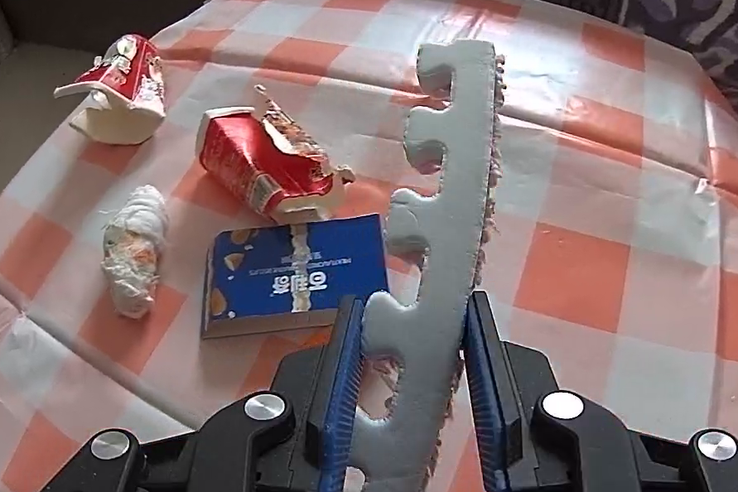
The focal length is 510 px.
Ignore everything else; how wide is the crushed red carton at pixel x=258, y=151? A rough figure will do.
54 mm
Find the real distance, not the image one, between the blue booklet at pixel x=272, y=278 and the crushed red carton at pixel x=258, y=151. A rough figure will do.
77 mm
